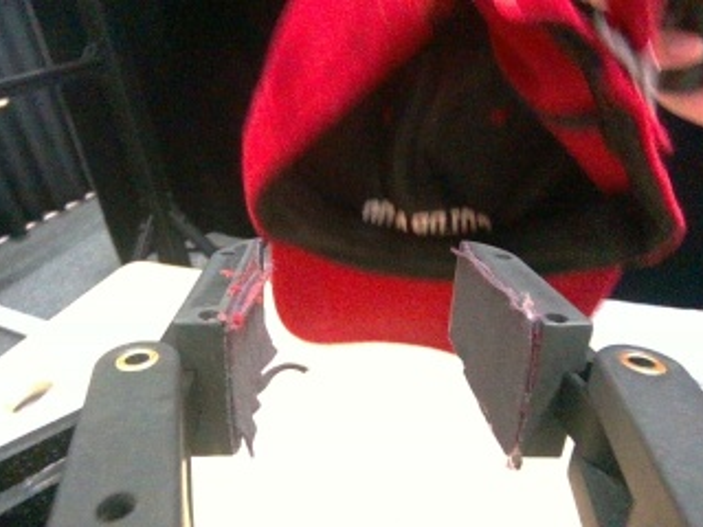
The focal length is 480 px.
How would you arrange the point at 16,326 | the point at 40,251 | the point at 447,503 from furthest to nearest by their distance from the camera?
the point at 40,251
the point at 16,326
the point at 447,503

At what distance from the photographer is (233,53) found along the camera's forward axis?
1299mm

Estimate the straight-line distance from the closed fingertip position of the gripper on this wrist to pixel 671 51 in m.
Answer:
0.218

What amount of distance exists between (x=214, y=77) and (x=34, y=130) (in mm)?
1344

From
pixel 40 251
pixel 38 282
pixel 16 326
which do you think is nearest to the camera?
pixel 16 326

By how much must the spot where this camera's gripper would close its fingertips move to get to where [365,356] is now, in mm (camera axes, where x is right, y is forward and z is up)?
(12, 369, -86)

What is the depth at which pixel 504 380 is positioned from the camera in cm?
8.7

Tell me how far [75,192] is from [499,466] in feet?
8.572

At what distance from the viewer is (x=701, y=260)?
1.200 metres

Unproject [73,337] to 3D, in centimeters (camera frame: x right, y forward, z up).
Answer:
(-32.4, 53.2, -8.6)

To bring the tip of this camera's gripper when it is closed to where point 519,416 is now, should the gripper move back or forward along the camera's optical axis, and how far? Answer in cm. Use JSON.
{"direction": "back", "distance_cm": 3.2}

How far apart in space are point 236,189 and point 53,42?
64.2 centimetres

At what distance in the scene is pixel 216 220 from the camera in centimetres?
165.4

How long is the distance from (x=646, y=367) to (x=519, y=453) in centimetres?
2.5

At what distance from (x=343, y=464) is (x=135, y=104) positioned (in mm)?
1314

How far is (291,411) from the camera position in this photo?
42.5cm

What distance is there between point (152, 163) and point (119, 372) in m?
1.535

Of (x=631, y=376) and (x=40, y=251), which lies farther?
(x=40, y=251)

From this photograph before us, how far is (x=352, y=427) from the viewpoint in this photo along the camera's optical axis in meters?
0.409

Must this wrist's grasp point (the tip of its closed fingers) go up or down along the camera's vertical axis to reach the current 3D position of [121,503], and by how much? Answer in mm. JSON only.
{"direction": "down", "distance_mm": 17}

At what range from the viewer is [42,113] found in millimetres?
2160

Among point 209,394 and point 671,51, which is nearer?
point 209,394

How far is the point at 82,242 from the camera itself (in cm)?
207.9

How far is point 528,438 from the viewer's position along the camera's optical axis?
0.083 metres

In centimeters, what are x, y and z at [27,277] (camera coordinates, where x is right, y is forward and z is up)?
(-131.7, 183.6, -5.8)

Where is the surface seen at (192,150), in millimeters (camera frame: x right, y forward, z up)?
(-521, 1521, 369)

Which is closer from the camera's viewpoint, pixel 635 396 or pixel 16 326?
pixel 635 396
